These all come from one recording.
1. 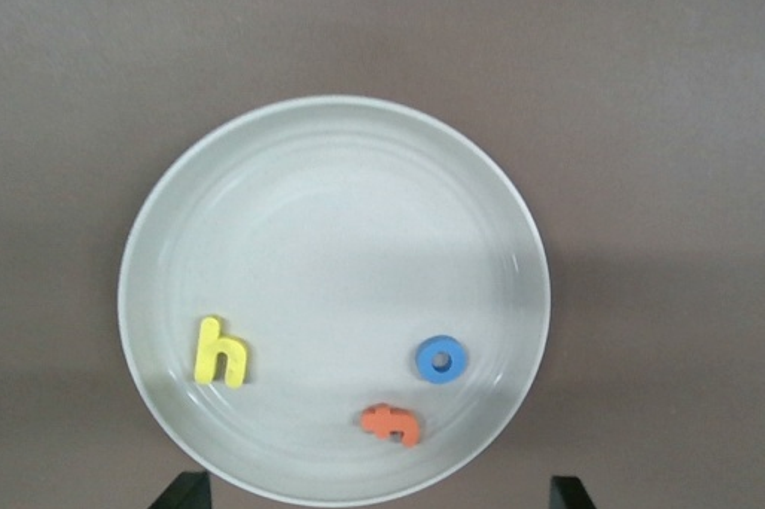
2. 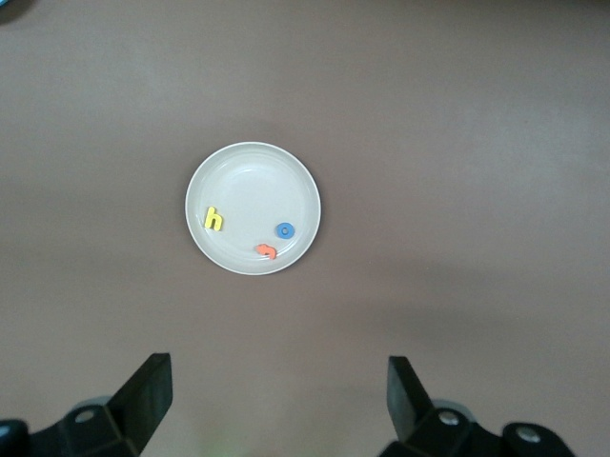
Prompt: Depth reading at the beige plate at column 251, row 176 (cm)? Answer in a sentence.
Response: The camera is 55.3cm from the beige plate at column 251, row 176.

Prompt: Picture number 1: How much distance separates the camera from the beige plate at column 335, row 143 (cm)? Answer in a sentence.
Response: The beige plate at column 335, row 143 sits about 26.3cm away.

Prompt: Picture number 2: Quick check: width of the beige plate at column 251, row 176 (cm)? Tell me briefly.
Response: Approximately 20.2cm.

